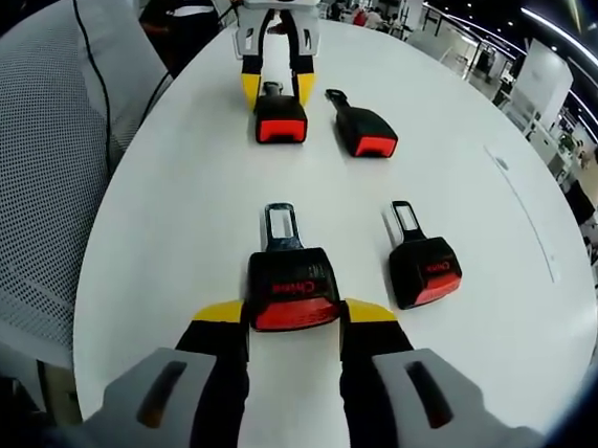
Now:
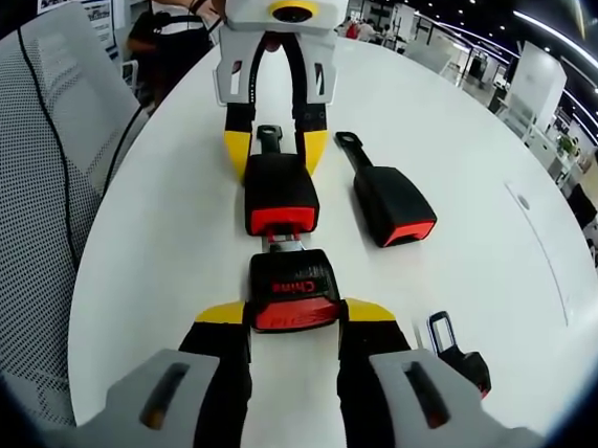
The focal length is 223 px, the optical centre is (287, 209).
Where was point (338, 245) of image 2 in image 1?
[321, 153]
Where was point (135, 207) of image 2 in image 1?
[167, 132]
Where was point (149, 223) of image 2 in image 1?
[179, 140]
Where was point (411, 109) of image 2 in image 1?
[400, 82]
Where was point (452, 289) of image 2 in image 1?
[419, 198]
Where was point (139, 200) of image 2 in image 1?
[170, 128]
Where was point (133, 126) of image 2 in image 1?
[162, 86]
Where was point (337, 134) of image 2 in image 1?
[327, 91]
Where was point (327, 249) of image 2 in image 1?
[312, 155]
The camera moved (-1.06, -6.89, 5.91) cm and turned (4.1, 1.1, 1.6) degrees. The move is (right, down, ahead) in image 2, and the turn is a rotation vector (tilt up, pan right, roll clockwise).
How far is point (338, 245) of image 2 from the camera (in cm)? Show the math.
Same point in image 1: (321, 153)
Lens distortion: small
Corrected for the turn = (321, 153) rotated by (-4.1, -1.1, -1.6) degrees = (315, 169)
Disparity in y = 169 - 245 = -76 px
Pixels from centre = 169 - 209 = -40 px
Depth = (focal length * move down - pixels from centre * move ahead) / disparity = (223 * (-6.89) - (-40) * 5.91) / (-76) = (-1536.47 - (-236.4)) / (-76) = -1300.07 / (-76) = 17.1 cm
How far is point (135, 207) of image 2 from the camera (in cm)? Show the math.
Same point in image 1: (167, 132)
Lens distortion: too large to triangulate
Depth by eye ≈ 16.8 cm
